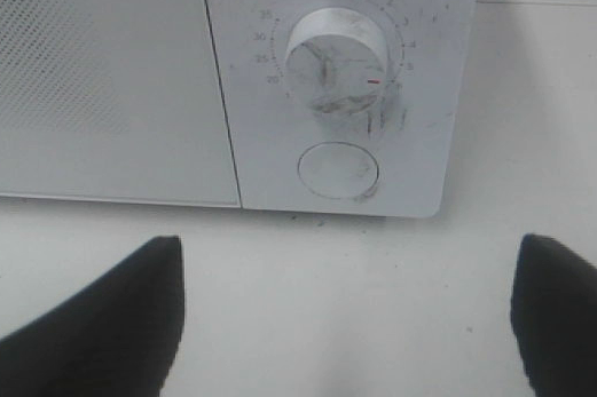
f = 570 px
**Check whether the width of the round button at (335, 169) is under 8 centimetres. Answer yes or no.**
Yes.

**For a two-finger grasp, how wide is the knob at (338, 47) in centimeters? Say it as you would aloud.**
Four centimetres.

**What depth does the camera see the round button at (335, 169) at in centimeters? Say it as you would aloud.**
Twenty-five centimetres.

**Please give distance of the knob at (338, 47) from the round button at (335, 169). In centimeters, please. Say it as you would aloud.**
Eight centimetres.

